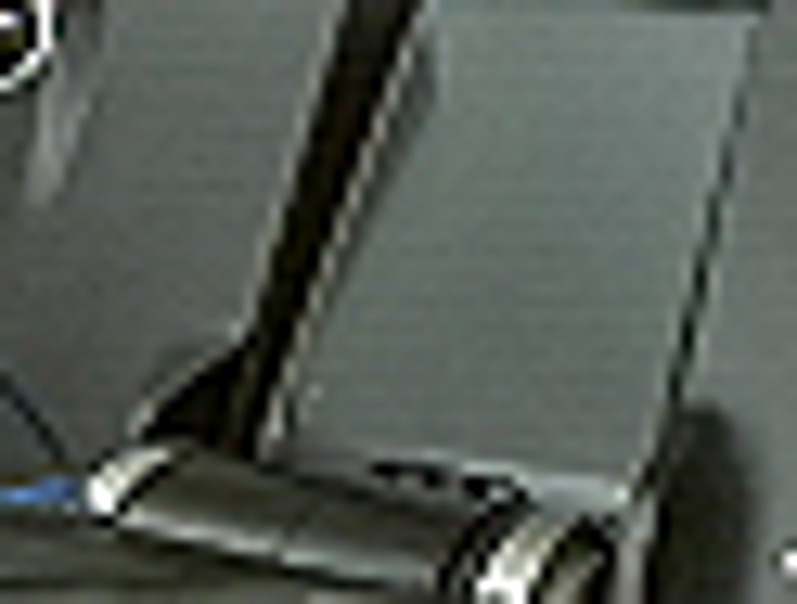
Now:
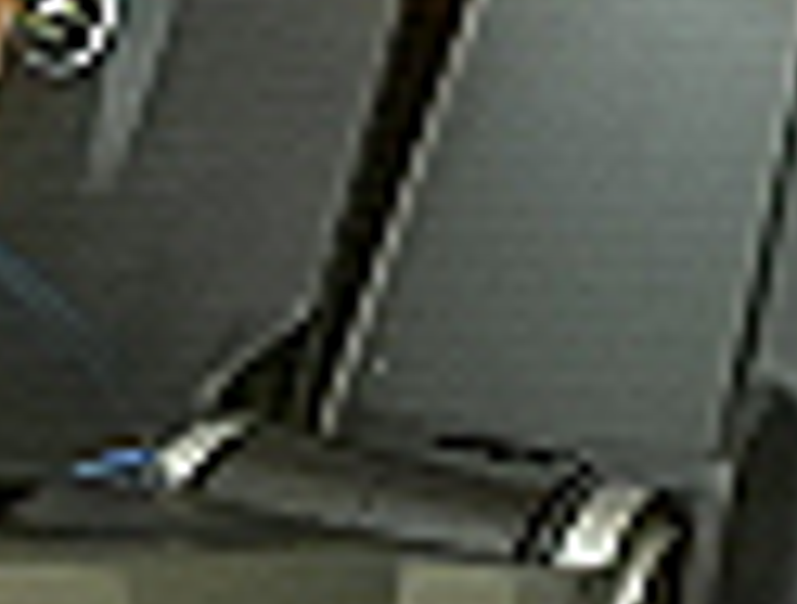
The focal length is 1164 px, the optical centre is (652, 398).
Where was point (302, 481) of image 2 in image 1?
[229, 510]
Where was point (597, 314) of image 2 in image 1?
[533, 342]
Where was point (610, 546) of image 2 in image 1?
[533, 572]
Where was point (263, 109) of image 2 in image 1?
[200, 134]
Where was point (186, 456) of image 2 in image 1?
[111, 484]
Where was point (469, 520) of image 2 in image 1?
[392, 549]
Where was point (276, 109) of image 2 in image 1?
[213, 134]
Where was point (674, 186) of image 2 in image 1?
[610, 214]
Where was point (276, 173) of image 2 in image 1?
[212, 198]
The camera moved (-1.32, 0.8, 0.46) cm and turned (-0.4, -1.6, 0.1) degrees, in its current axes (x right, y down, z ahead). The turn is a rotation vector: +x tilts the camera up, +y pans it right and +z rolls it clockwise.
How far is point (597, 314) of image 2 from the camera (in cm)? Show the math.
Match in image 1: (533, 342)
Lens distortion: small
With the camera's turn undone = (533, 342) rotated by (0.4, 1.6, -0.1) degrees = (566, 334)
Parallax in x = 566 - 597 = -31 px
Pixels from centre = 566 - 652 = -86 px
Depth = (focal length * move right - pixels from centre * move ahead) / parallax = (1164 * (-1.32) - (-86) * 0.46) / (-31) = (-1536.48 - (-39.56)) / (-31) = -1496.92 / (-31) = 48.3 cm
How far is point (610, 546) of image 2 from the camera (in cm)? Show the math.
Match in image 1: (533, 572)
Lens distortion: small
With the camera's turn undone = (533, 572) rotated by (0.4, 1.6, -0.1) degrees = (566, 563)
Parallax in x = 566 - 610 = -44 px
Pixels from centre = 566 - 652 = -86 px
Depth = (focal length * move right - pixels from centre * move ahead) / parallax = (1164 * (-1.32) - (-86) * 0.46) / (-44) = (-1536.48 - (-39.56)) / (-44) = -1496.92 / (-44) = 34.0 cm
